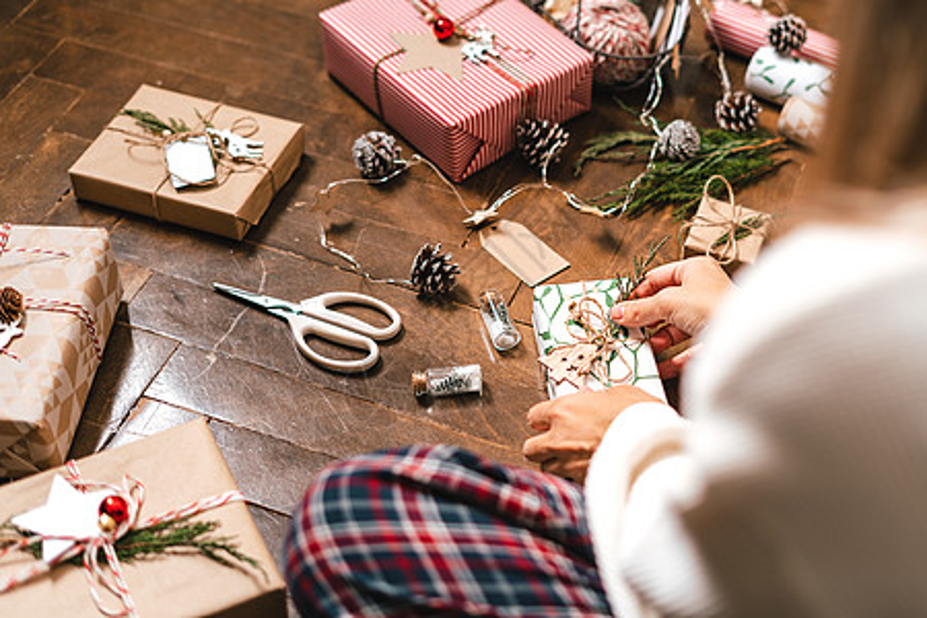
- depth to the evergreen sprig located at <682, 174>: 1.46 m
- distance from camera to the scissors located at <328, 324>: 1.31 m
- depth of the decorative star ornament located at <64, 518>: 1.11 m
- depth to the pine sprig located at <167, 542>: 1.11 m
